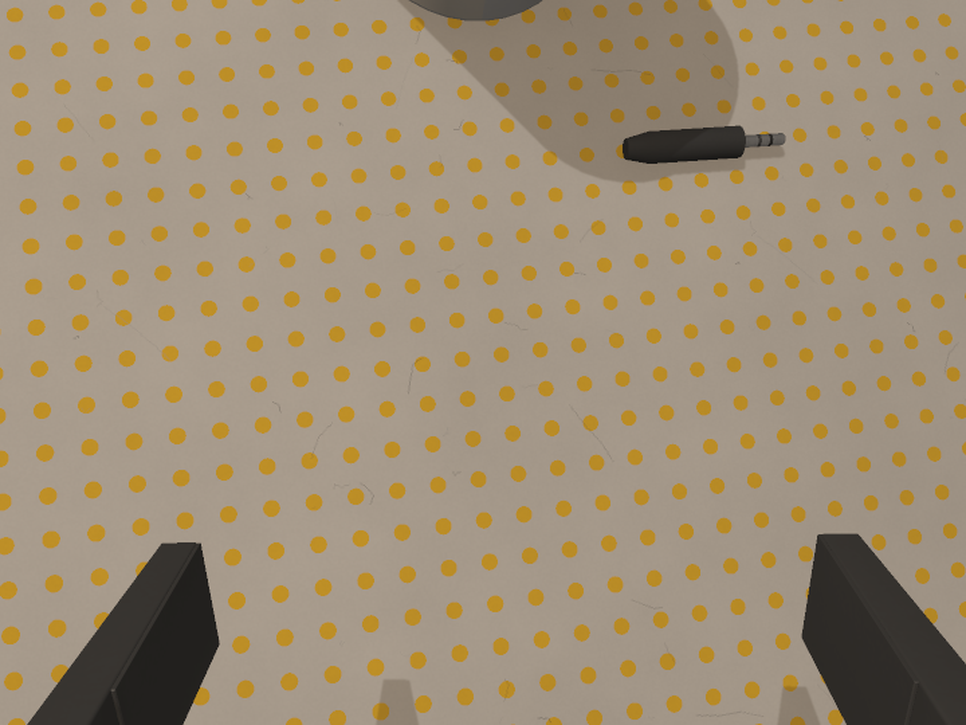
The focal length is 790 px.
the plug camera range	22.7 centimetres
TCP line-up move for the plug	right by 5.5 centimetres, up by 5.1 centimetres
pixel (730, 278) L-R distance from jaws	right by 6.7 centimetres
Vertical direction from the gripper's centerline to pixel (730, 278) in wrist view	up
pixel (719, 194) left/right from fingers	right by 6.5 centimetres
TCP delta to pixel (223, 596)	left by 7.2 centimetres, down by 5.5 centimetres, forward by 6.7 centimetres
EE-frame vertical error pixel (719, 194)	up by 3.6 centimetres
